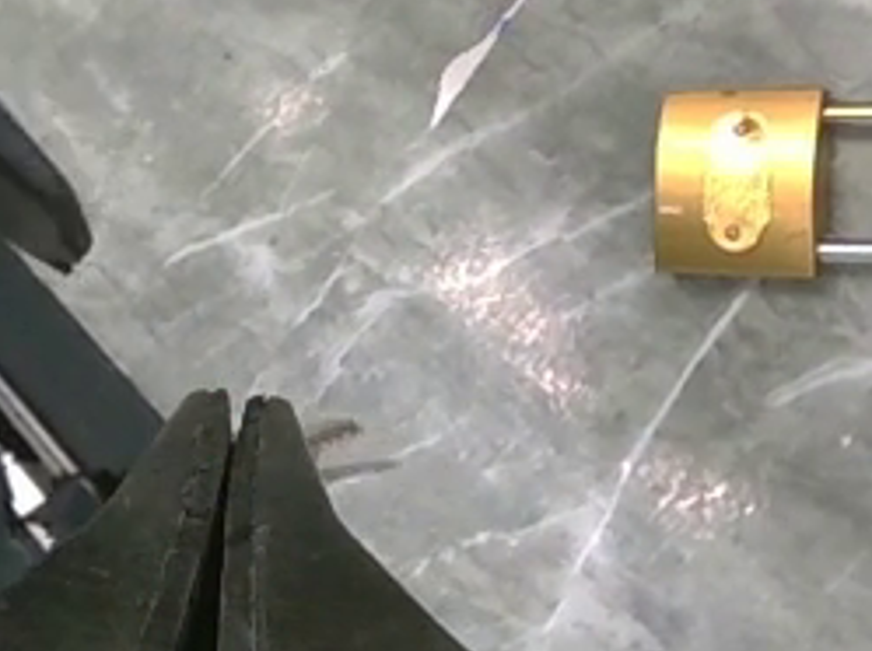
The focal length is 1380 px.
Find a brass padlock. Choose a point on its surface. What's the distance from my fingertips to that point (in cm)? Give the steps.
Where the fingertips would meet: pixel (238, 422), depth ≈ 14.9 cm
Brass padlock: pixel (740, 190), depth ≈ 26.4 cm
Ahead = object depth - fingertip depth = 26.4 - 14.9 = 11.5 cm
Right of the fingertips ≈ 9.2 cm
Down from the fingertips ≈ -3.0 cm
Total distance = √(ahead² + right² + down²) = √(11.5² + 9.2² + (-3.0)²) = 15.0 cm
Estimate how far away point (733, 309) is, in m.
0.276
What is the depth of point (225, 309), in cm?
34.4
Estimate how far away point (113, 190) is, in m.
0.367
